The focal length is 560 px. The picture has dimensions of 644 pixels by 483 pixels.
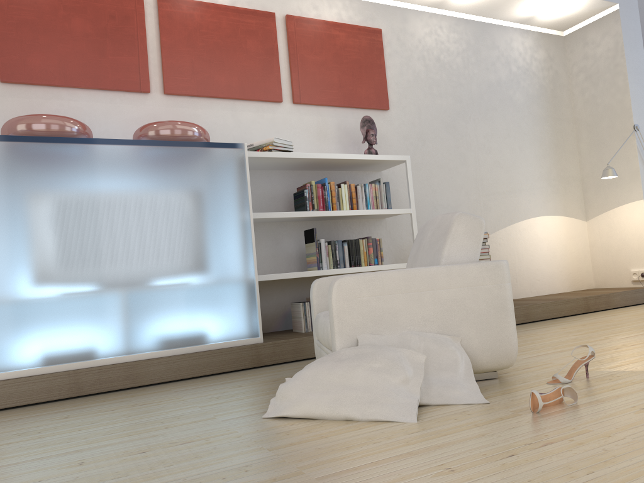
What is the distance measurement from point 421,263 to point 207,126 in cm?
233

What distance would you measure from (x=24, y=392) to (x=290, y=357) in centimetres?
164

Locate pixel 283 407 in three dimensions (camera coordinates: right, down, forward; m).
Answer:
(-0.16, 0.70, 2.35)

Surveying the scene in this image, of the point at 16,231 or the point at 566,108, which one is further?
the point at 566,108

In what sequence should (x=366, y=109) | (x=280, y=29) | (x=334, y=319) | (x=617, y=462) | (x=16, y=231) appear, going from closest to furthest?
(x=617, y=462) → (x=334, y=319) → (x=16, y=231) → (x=280, y=29) → (x=366, y=109)

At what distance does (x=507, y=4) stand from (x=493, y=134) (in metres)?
1.35

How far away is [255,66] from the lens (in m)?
4.72

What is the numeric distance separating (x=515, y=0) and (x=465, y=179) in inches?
75.7

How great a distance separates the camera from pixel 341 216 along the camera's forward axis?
4.49 m

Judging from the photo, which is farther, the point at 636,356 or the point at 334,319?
the point at 636,356

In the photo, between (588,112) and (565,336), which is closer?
(565,336)

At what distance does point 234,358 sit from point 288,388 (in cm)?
138

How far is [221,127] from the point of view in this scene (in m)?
4.56

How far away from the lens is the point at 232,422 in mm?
2349

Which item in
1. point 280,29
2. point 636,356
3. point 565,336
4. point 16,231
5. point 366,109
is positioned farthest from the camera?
point 366,109

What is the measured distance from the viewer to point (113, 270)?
135 inches

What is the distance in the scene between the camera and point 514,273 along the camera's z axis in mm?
5917

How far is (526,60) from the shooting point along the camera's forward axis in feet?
20.8

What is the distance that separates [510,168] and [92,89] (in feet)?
13.9

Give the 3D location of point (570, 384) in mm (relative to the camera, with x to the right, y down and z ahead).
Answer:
(1104, 636, 2481)

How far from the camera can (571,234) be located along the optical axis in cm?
638

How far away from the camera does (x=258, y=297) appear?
385 centimetres

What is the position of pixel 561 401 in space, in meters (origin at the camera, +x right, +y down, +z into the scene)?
(0.94, 0.63, 2.19)
